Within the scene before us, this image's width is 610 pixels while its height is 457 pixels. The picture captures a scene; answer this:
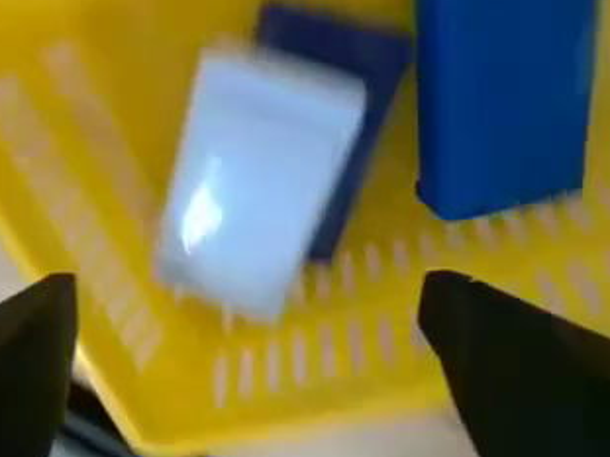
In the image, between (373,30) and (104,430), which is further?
(104,430)

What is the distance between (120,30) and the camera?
15.3cm

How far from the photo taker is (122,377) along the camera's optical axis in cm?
13.9

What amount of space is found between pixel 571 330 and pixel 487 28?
2.70 inches

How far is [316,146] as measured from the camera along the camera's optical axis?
12.7cm

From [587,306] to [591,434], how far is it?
76 mm

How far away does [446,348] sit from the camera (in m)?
0.108

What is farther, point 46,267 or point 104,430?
point 104,430

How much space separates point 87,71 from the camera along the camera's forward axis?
155 mm

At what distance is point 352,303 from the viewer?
0.542 ft

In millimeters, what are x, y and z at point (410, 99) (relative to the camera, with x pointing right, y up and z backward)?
(25, 32, -159)

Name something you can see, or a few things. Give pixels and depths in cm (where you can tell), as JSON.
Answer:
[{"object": "blue block", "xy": [503, 59], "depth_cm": 13.6}, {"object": "white block", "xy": [254, 179], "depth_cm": 13.0}, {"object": "navy block", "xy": [369, 51], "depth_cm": 14.2}, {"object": "yellow tray", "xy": [69, 99]}]

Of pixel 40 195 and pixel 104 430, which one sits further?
pixel 104 430

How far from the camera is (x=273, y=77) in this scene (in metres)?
0.122

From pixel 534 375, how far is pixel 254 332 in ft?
0.295

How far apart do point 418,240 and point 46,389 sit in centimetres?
11.0

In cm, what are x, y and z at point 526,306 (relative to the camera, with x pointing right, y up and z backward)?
(3.0, -1.1, -9.6)

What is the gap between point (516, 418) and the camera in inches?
3.53
